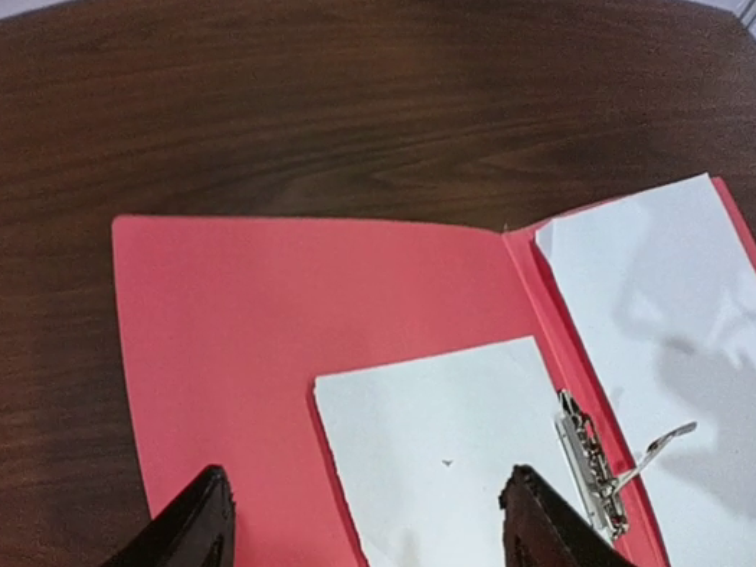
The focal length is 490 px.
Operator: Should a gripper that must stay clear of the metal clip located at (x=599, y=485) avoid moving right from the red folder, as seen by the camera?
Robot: yes
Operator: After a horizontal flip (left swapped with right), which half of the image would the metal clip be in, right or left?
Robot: left
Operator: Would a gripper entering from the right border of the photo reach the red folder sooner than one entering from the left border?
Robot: no
